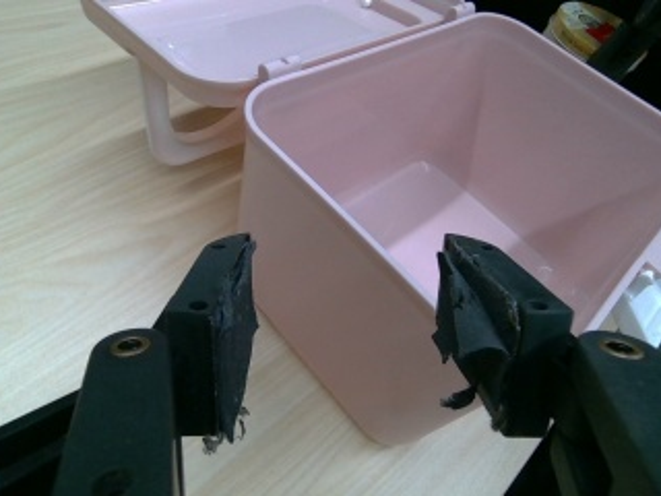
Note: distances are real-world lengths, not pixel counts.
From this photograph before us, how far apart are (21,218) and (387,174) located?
257 millimetres

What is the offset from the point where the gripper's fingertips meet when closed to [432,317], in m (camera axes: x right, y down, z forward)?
(0.029, 0.015, 0.037)

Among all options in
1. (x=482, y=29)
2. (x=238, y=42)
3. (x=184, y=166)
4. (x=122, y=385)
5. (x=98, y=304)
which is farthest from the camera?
(x=184, y=166)

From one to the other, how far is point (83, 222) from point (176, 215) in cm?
5.7

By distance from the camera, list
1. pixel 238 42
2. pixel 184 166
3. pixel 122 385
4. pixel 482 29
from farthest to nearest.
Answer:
pixel 184 166 > pixel 482 29 > pixel 238 42 > pixel 122 385

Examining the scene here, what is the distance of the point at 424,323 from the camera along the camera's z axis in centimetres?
15.9

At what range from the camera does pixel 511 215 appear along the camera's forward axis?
357 mm

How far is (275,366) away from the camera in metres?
0.254

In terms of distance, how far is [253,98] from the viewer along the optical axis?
0.187 meters

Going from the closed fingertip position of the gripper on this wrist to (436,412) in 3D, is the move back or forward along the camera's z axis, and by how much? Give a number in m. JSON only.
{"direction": "forward", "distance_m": 0.077}

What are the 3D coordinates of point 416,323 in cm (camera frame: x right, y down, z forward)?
(3.0, 2.7, 16.2)

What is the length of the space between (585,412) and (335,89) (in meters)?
0.202

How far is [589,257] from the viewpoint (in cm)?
31.9

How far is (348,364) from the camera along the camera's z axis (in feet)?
0.713

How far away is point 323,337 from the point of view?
0.729ft

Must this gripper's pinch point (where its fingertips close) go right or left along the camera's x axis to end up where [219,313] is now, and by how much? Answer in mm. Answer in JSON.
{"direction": "left", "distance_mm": 23}

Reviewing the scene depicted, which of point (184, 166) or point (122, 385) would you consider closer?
point (122, 385)

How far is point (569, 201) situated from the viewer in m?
0.320

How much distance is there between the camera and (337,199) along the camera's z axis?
332 mm

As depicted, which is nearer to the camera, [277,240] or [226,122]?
[277,240]

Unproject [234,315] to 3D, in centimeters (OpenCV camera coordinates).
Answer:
(-1.8, 1.3, 8.5)

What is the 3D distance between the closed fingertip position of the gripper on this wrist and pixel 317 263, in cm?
7.9

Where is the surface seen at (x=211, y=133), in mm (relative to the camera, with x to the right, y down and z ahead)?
(-81, -78, 301)

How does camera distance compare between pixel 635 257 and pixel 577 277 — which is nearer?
pixel 635 257

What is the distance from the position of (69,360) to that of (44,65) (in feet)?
0.837

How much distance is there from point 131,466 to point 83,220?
0.877 ft

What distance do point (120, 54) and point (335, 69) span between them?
0.829 ft
